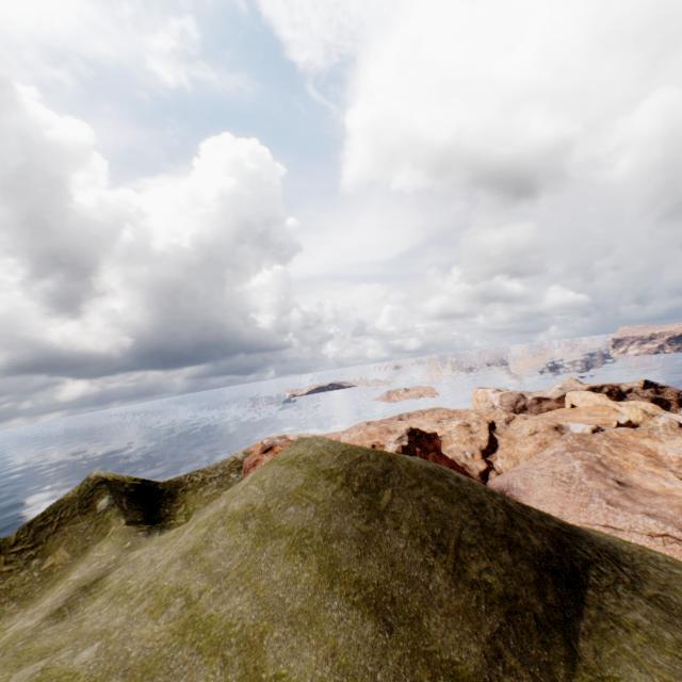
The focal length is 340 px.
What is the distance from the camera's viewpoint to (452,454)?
154ft

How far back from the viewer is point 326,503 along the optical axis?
41.7ft

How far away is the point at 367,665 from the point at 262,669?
251 cm

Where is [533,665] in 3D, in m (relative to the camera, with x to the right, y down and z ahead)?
(4.99, 8.42, 8.84)

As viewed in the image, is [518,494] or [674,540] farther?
[518,494]

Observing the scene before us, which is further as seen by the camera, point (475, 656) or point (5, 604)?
point (5, 604)

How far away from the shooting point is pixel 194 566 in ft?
39.9

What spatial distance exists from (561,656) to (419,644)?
4120mm

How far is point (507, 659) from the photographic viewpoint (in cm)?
881

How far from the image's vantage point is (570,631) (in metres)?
10.2

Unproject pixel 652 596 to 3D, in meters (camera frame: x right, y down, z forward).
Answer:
(12.03, 9.85, 13.16)

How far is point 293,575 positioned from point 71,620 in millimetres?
9694

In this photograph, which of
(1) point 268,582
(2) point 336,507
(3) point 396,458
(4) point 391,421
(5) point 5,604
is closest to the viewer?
(1) point 268,582

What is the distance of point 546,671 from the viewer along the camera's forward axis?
8805 millimetres

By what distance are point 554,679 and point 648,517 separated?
2244 centimetres

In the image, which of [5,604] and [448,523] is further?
[5,604]

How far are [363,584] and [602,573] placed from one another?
10554mm

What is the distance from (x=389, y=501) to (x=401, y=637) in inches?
183

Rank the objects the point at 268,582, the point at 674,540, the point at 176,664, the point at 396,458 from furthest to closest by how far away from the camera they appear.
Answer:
the point at 674,540, the point at 396,458, the point at 268,582, the point at 176,664

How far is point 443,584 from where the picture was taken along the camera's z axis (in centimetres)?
1042

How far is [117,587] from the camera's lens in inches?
556

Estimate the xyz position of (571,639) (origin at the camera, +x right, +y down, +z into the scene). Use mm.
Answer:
(6729, 8718, 9945)

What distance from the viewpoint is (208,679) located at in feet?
27.0
